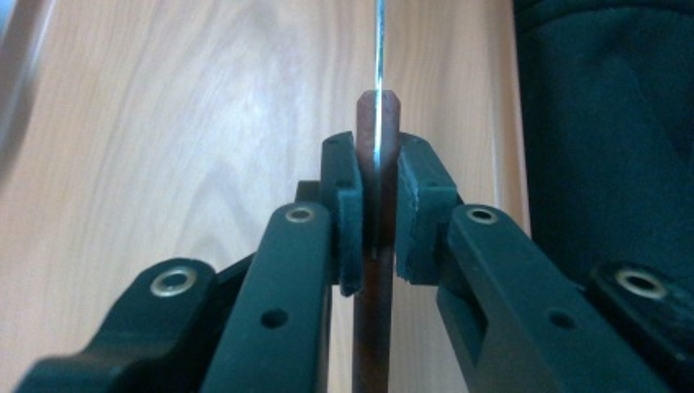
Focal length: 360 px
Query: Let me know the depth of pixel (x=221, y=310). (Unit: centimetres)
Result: 6.7
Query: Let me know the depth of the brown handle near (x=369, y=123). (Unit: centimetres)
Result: 9.9
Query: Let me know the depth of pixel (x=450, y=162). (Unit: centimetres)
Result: 16.8
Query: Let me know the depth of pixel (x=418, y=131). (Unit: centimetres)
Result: 17.3
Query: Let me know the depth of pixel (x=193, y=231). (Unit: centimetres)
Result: 16.6
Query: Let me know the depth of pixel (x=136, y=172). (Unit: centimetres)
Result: 17.5
